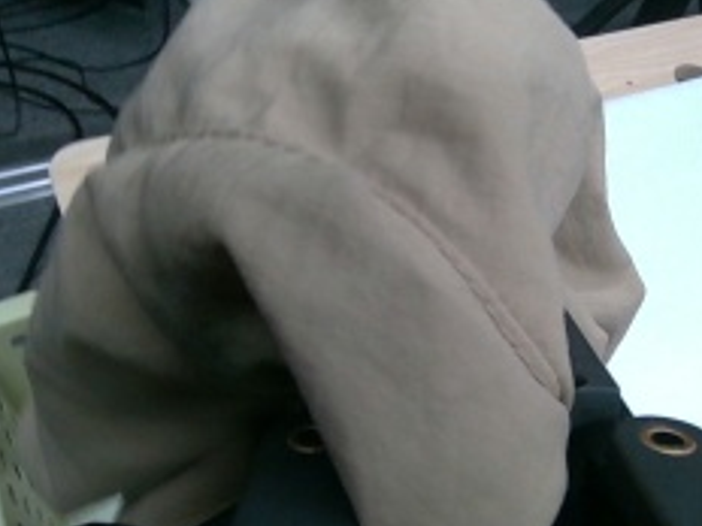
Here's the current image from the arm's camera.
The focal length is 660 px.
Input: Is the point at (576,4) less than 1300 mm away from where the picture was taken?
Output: No.
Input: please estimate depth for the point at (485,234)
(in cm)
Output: 7 cm.
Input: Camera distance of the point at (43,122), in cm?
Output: 139 cm.
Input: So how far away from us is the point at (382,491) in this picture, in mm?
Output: 64 mm.
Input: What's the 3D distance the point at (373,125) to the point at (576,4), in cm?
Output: 207 cm.
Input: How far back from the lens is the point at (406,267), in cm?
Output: 7 cm.
